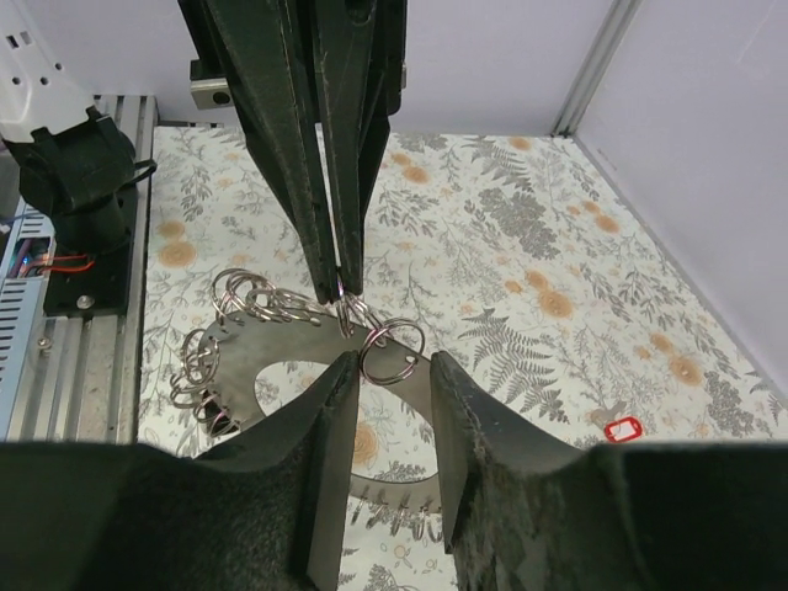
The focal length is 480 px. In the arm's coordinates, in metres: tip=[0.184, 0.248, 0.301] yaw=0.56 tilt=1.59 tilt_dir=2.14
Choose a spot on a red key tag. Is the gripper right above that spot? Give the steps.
Red key tag: pixel (624, 430)
Spot straight below the gripper: (389, 379)
Error right in the picture ≈ 0.299 m
Error up in the picture ≈ 0.147 m (as if seen from straight overhead; perspective puts the point's pixel below the landing spot)
Picture right, in the arm's axes = (cos(yaw), sin(yaw)) = (cos(0.56), sin(0.56)) = (0.847, 0.531)
Picture up, in the arm's axes = (-sin(yaw), cos(yaw)) = (-0.531, 0.847)
Move = error right × picture right + error up × picture up = 0.299 × (0.847, 0.531) + 0.147 × (-0.531, 0.847) = (0.175, 0.283) m
New position = tip + move = (0.184, 0.248) + (0.175, 0.283) = (0.359, 0.531) m
Length of the move = √(0.175² + 0.283²) = 0.333 m
Lined up (within 0.02 m)? 0.333 ≥ 0.02, so no
